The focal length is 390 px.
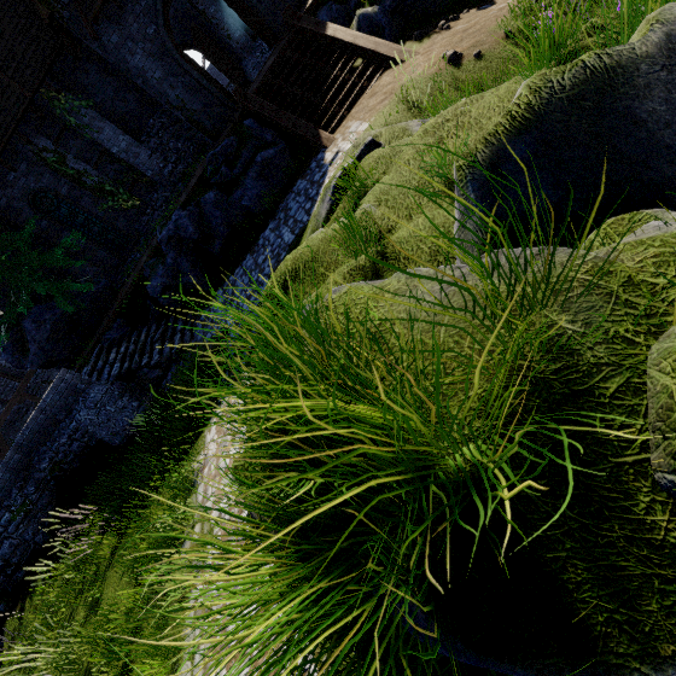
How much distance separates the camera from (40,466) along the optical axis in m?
12.6

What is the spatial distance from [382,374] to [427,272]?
897mm

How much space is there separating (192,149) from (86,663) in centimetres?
1839

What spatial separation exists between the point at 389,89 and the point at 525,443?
11.3 metres

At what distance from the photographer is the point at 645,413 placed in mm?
1355

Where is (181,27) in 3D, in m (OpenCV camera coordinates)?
(-9.02, -18.08, 23.13)

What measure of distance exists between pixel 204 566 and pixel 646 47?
14.1ft

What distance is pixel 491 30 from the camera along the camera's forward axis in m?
9.42

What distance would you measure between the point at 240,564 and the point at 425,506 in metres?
1.17

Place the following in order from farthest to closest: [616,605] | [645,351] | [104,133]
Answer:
[104,133], [645,351], [616,605]

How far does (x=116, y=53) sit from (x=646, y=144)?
677 inches

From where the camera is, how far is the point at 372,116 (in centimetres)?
1007

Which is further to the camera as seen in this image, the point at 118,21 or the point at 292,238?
the point at 118,21

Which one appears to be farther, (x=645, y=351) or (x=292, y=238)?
(x=292, y=238)

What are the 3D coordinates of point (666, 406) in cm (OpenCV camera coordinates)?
(113, 23, 127)

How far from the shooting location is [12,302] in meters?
16.1

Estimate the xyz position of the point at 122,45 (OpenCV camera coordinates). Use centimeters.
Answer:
(-744, -1016, 1390)

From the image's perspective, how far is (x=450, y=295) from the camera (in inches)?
80.9

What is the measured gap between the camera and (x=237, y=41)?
2160cm

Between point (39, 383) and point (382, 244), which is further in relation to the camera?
point (39, 383)

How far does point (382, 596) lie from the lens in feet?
5.07

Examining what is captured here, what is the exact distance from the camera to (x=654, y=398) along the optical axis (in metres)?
1.33

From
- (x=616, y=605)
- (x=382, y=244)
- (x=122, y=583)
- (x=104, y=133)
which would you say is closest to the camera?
(x=616, y=605)
